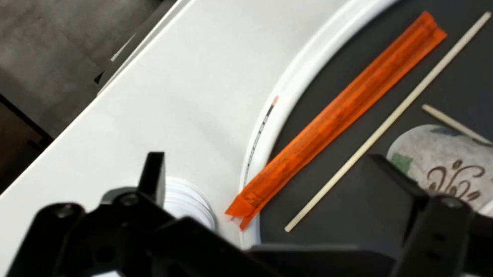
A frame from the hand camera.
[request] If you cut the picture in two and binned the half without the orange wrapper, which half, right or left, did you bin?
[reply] left
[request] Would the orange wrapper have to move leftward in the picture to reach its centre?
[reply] yes
